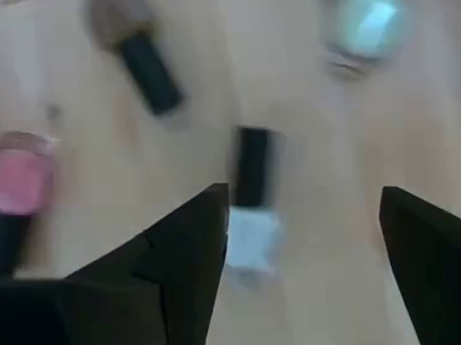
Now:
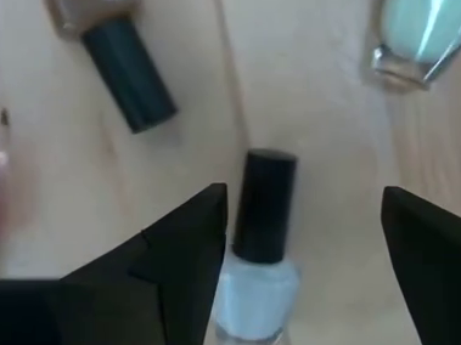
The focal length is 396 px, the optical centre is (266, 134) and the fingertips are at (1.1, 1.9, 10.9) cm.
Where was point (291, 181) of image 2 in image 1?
[272, 147]
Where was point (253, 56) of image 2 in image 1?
[242, 56]
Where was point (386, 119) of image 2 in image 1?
[342, 101]
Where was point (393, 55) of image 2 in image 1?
[341, 52]
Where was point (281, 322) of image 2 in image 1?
[268, 256]
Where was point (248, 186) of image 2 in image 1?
[242, 151]
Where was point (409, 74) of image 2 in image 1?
[355, 66]
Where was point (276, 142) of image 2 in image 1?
[261, 119]
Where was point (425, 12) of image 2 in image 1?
[358, 20]
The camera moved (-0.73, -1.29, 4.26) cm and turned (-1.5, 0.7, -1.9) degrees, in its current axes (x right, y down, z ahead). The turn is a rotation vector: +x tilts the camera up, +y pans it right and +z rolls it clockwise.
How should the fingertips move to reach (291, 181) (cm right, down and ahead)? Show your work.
Match in image 1: (272, 147)
Lens distortion: small
Without the rotation = (272, 147) rotated by (1.5, -0.7, 1.9) degrees = (267, 137)
Parallax in y = 137 − 181 = -44 px
Pixels from centre = 137 − 134 = 3 px
Depth = (focal length × move down − pixels from centre × move ahead) / parallax = (396 × (-1.29) − 3 × 4.26) / (-44) = (-510.84 − 12.78) / (-44) = -523.62 / (-44) = 11.9 cm
Right of the camera = (x − centre x) × depth / focal length = (291 − 266) × 11.9 / 396 = 0.8 cm
Down from the camera = (y − centre y) × depth / focal length = (181 − 134) × 11.9 / 396 = 1.4 cm
Offset = (right, down, depth) − fingertips = (0.8, 1.4, 11.9) − (1.1, 1.9, 10.9) = (-0.3, -0.5, 1.0) cm
Would closing now pinch that exact spot? maybe
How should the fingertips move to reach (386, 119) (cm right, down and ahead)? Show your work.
Match in image 1: (342, 101)
Lens distortion: small
Without the rotation = (342, 101) rotated by (1.5, -0.7, 1.9) degrees = (338, 93)
Parallax in x = 338 − 386 = -48 px
Pixels from centre = 338 − 266 = 72 px
Depth = (focal length × move right − pixels from centre × move ahead) / parallax = (396 × (-0.73) − 72 × 4.26) / (-48) = (-289.08 − 306.72) / (-48) = -595.8 / (-48) = 12.4 cm
Right of the camera = (x − centre x) × depth / focal length = (386 − 266) × 12.4 / 396 = 3.8 cm
Down from the camera = (y − centre y) × depth / focal length = (119 − 134) × 12.4 / 396 = -0.5 cm
Offset = (right, down, depth) − fingertips = (3.8, -0.5, 12.4) − (1.1, 1.9, 10.9) = (2.7, -2.4, 1.5) cm
Would closing now pinch that exact spot? no
